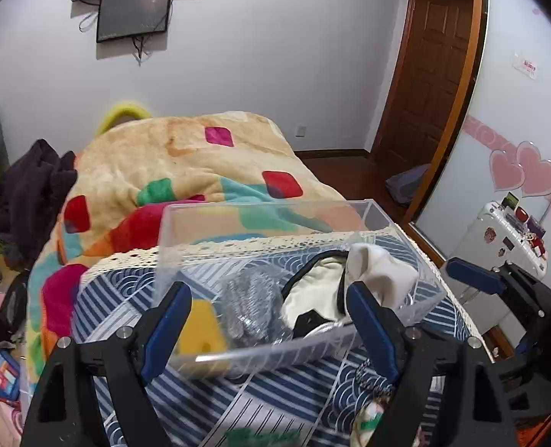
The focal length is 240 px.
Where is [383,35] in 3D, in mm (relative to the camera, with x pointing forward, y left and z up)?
(1408, -964, 1650)

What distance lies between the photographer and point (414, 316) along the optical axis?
0.19 metres

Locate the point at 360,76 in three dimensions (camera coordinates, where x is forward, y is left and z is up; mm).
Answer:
(1649, -740, 1261)

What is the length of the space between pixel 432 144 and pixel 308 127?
105.7cm

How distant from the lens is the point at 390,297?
16.5cm

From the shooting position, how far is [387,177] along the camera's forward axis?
2014 millimetres

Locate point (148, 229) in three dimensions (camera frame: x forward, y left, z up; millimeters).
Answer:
(379, 227, -11)

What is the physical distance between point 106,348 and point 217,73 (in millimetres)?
1509

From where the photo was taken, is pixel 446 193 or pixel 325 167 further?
pixel 325 167

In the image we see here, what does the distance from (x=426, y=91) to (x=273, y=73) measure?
4.160ft

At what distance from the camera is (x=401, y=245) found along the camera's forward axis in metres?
0.24

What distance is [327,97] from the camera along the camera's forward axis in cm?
167.4

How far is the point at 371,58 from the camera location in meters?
1.55

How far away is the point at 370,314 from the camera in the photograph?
0.09 metres

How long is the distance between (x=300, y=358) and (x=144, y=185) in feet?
1.65

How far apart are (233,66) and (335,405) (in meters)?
1.57

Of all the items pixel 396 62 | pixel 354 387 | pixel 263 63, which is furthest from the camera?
pixel 396 62

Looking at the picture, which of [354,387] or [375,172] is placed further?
[375,172]

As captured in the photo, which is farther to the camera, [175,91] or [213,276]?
[175,91]

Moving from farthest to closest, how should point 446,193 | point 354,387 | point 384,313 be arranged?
1. point 446,193
2. point 354,387
3. point 384,313

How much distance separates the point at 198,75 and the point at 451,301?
150.6cm

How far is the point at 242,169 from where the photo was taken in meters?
0.57

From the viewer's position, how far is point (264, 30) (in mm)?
1104
